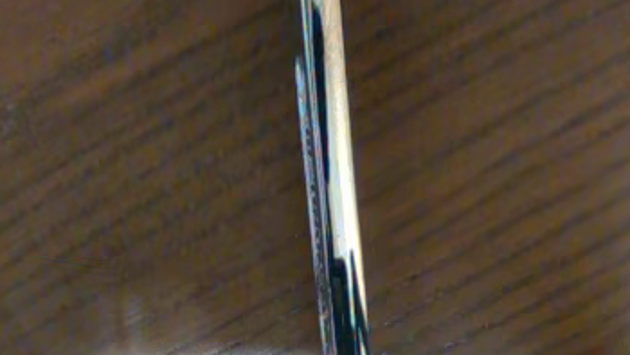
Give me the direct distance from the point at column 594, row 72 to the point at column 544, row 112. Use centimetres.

0.9 cm.

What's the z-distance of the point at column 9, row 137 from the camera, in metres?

0.087 m.

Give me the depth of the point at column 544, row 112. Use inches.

3.3 in.

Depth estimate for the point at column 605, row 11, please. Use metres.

0.082 m.

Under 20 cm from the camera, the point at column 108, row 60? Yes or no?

Yes.

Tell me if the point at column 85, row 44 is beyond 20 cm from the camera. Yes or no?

No.

